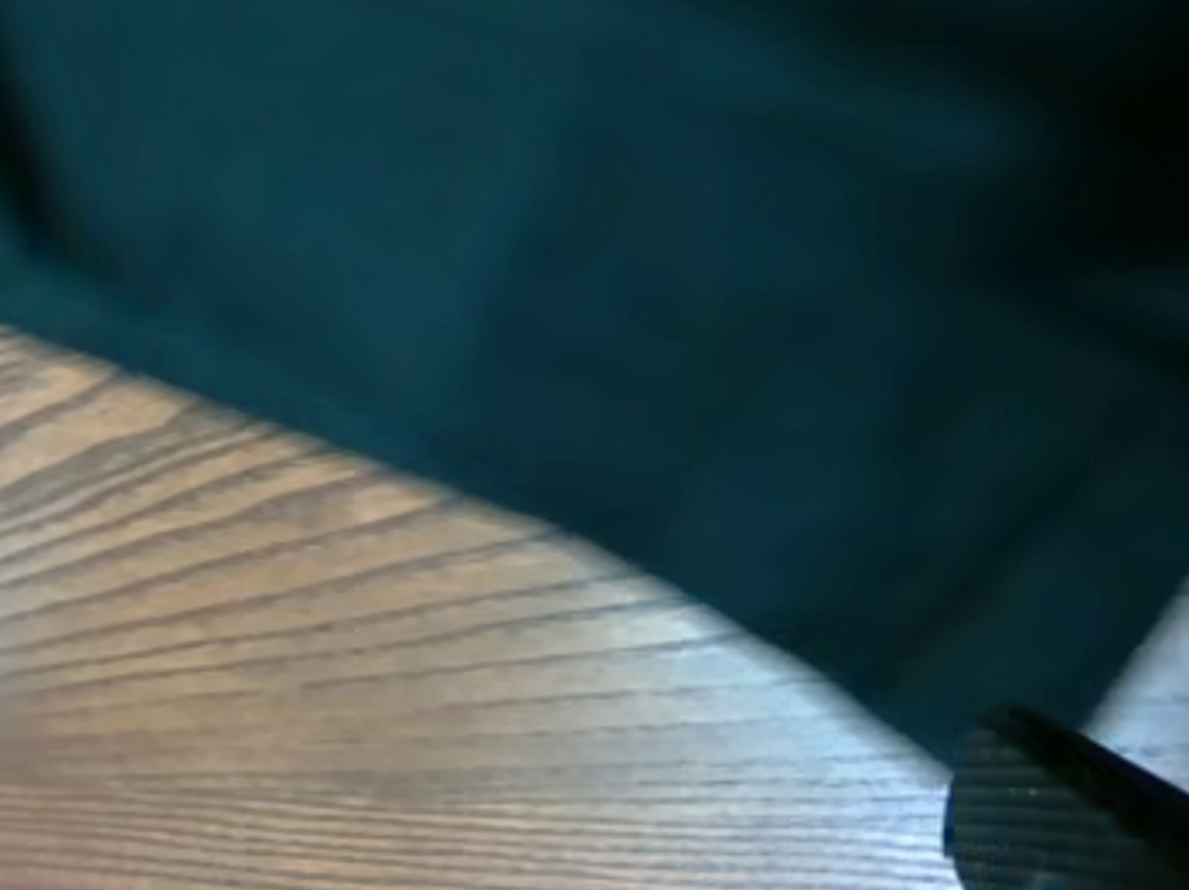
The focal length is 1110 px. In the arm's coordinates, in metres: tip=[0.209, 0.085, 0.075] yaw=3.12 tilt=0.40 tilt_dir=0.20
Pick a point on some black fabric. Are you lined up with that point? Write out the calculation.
Black fabric: at (771, 141)
Going straight down, the gripper lands at: (678, 330)
Gap right in the picture ≈ 0.009 m
Gap up in the picture ≈ 0.029 m
Picture right, in the arm's axes = (cos(yaw), sin(yaw)) = (cos(3.12), sin(3.12)) = (-1.000, 0.022)
Picture up, in the arm's axes = (-sin(yaw), cos(yaw)) = (-0.022, -1.000)
Move = gap right · picture right + gap up · picture up = 0.009 · (-1.000, 0.022) + 0.029 · (-0.022, -1.000) = (-0.010, -0.029) m
Target = tip + move = (0.209, 0.085) + (-0.010, -0.029) = (0.199, 0.056) m
Length of the move = √((-0.010)² + (-0.029)²) = 0.031 m
Lined up (within 0.02 m)? 0.031 ≥ 0.02, so no
